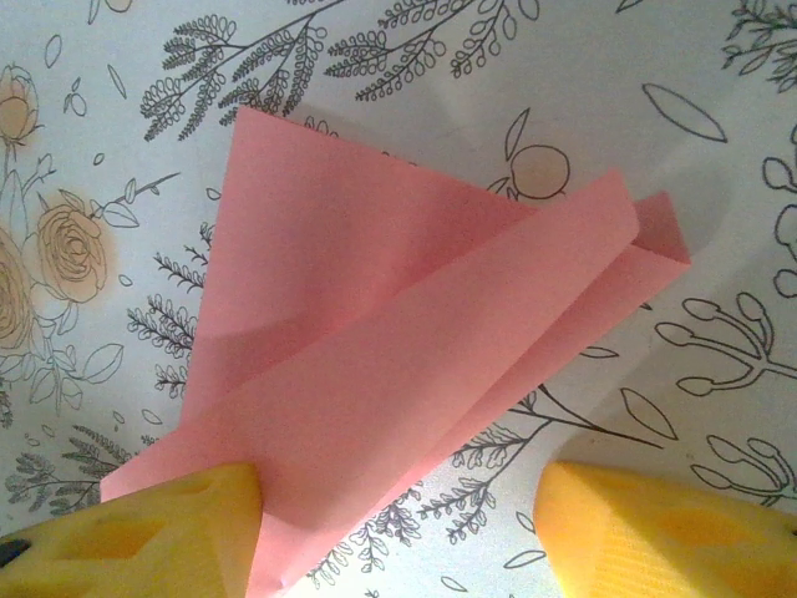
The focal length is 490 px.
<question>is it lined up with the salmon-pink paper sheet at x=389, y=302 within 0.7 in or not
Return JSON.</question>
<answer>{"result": false}</answer>
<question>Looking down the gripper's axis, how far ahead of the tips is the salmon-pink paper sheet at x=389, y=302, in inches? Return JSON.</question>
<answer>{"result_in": 0.3}</answer>
